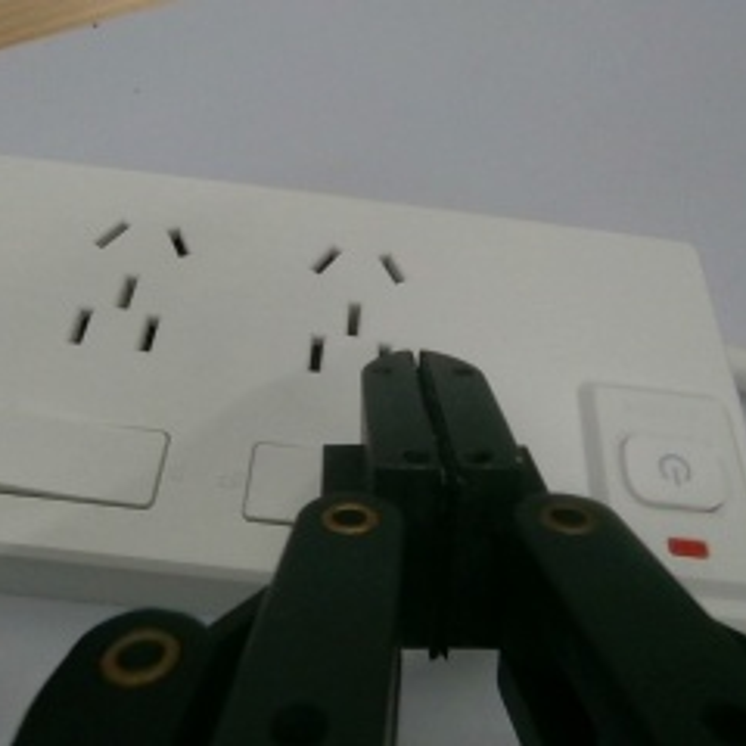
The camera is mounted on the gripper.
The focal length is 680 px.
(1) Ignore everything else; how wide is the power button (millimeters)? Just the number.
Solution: 18
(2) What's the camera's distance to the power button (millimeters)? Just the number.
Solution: 119
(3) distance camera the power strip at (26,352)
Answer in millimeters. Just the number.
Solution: 120
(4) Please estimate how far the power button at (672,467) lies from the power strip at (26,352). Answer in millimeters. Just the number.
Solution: 117
